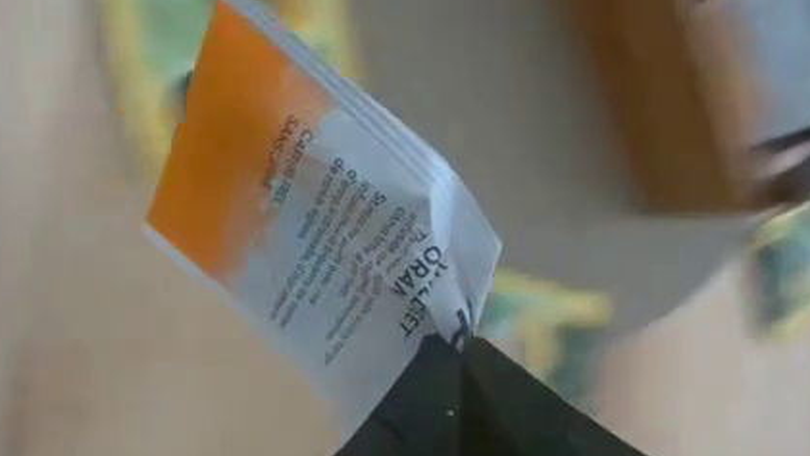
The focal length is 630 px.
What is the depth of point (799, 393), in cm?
36.2
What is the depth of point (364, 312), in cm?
10.4
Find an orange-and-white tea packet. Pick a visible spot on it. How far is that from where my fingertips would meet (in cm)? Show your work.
Where the fingertips would meet: at (457, 364), depth ≈ 10.9 cm
Orange-and-white tea packet: at (306, 197), depth ≈ 10.2 cm
Forward = object depth − fingertip depth = 10.2 − 10.9 = -0.7 cm
Right of the fingertips ≈ -2.5 cm
Down from the fingertips ≈ -2.8 cm
Total distance = √(forward² + right² + down²) = √((-0.7)² + (-2.5)² + (-2.8)²) = 3.8 cm
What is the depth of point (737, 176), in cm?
22.4
